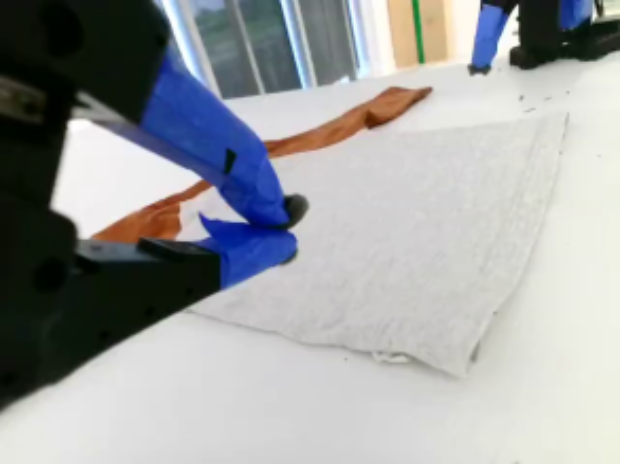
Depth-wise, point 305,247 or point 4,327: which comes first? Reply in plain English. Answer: Point 4,327.
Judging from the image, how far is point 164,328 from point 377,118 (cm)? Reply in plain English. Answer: I'd say 32.8 cm.
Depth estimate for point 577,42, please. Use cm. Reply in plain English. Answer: 47.5 cm.
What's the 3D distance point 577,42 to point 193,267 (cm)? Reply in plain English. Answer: They're about 53.6 cm apart.
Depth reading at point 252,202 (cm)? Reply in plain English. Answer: Roughly 11.3 cm.
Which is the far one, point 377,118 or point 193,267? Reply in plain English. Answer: It's point 377,118.
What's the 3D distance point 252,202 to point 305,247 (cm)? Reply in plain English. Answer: Best guess: 18.6 cm.
